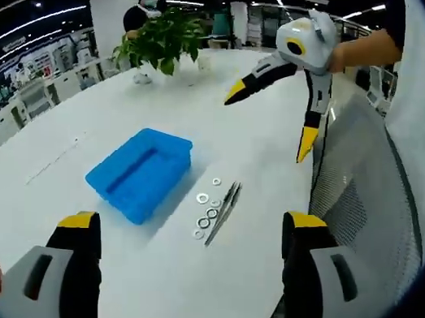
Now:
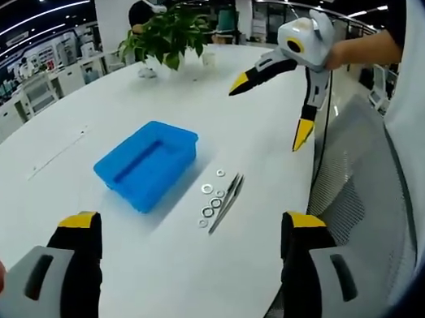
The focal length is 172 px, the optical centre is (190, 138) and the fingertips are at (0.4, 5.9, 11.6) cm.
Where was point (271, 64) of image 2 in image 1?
[269, 69]
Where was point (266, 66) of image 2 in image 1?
[263, 71]
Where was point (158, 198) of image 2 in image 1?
[152, 208]
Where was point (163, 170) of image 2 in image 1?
[156, 180]
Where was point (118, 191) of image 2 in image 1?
[111, 202]
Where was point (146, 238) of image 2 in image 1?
[142, 248]
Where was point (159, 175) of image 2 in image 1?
[152, 185]
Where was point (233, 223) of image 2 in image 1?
[231, 233]
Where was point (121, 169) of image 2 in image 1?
[115, 178]
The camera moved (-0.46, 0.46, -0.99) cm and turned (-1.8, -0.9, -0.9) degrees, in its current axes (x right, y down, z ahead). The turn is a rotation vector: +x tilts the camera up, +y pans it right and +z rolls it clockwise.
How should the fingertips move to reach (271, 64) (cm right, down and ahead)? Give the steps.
Same point in image 1: (269, 69)
Lens distortion: too large to triangulate
Depth ≈ 24.5 cm
Right of the camera ≈ 13.6 cm
Down from the camera ≈ -12.3 cm
Offset = (right, down, depth) - fingertips = (13.6, -12.3, 24.5) - (0.4, 5.9, 11.6) = (13.2, -18.2, 12.9) cm
Would closing now pinch that exact spot? no
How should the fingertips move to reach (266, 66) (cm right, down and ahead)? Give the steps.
Same point in image 1: (263, 71)
Lens distortion: too large to triangulate
Depth ≈ 25.3 cm
Right of the camera ≈ 12.9 cm
Down from the camera ≈ -12.2 cm
Offset = (right, down, depth) - fingertips = (12.9, -12.2, 25.3) - (0.4, 5.9, 11.6) = (12.5, -18.1, 13.7) cm
Would closing now pinch that exact spot? no
